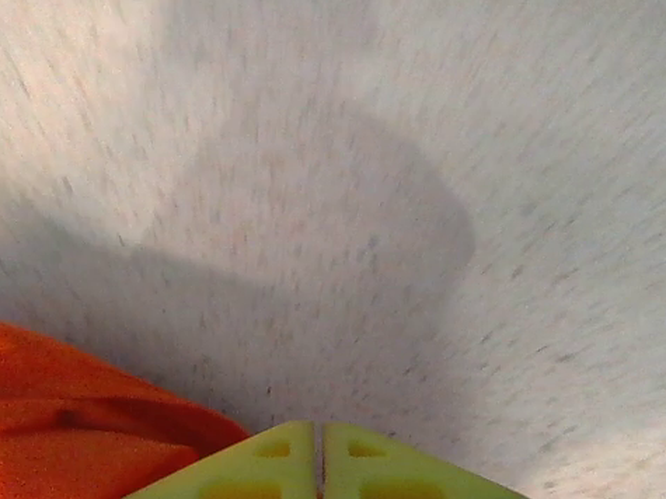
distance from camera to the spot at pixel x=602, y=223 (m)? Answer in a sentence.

Along the camera's viewing axis, the spot at pixel x=602, y=223 is 0.27 metres out.

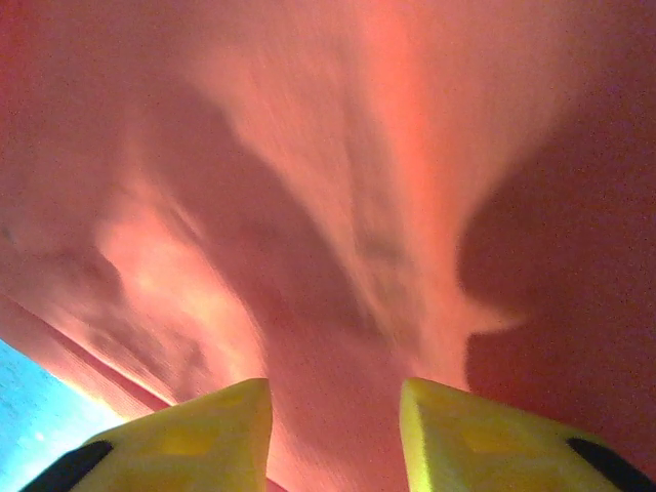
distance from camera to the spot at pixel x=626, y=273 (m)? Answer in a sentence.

Along the camera's viewing axis, the spot at pixel x=626, y=273 is 0.08 metres out.

